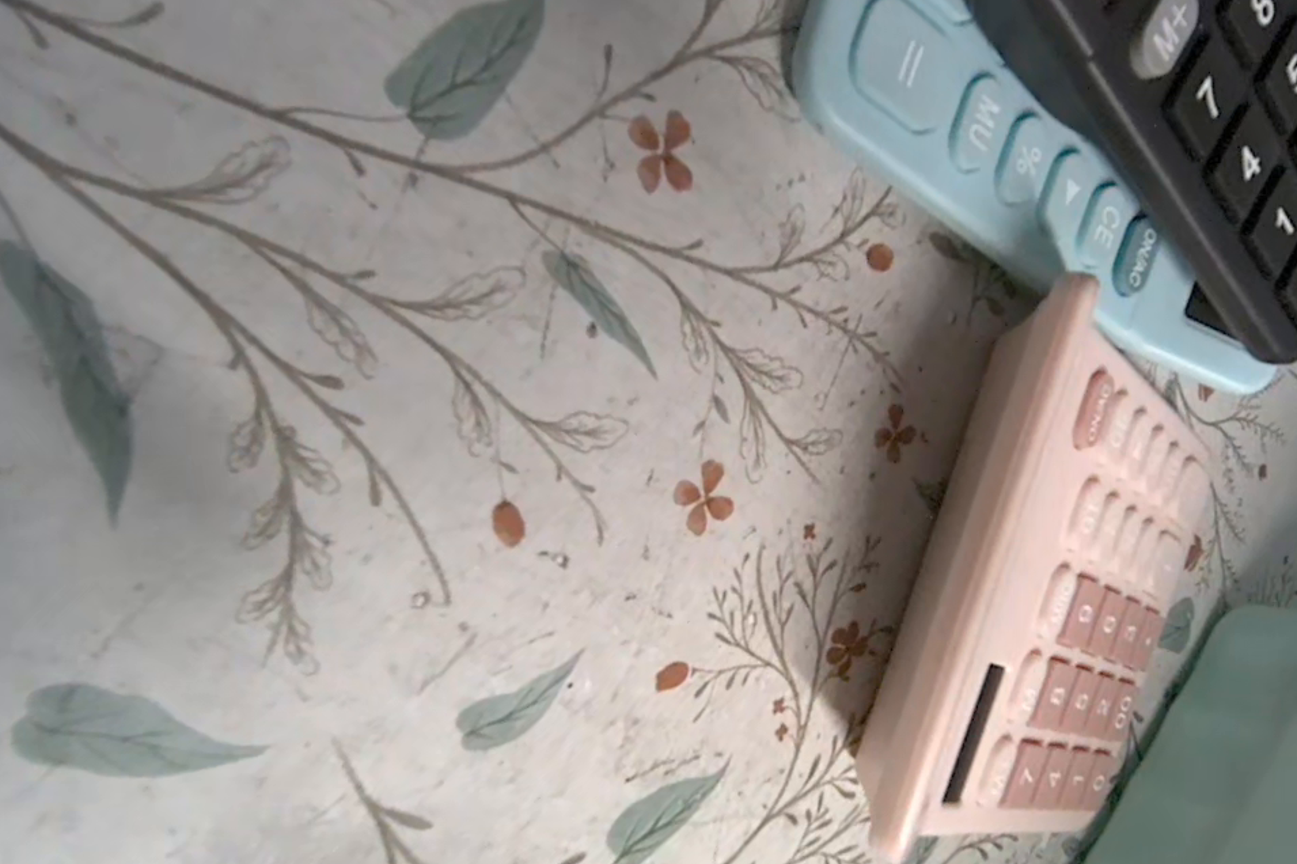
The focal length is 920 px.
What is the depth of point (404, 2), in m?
0.136
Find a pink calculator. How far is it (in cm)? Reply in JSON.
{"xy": [1009, 709], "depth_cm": 21.6}
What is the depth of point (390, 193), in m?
0.140
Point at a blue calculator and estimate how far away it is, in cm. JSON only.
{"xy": [901, 75], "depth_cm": 17.5}
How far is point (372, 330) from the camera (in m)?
0.143
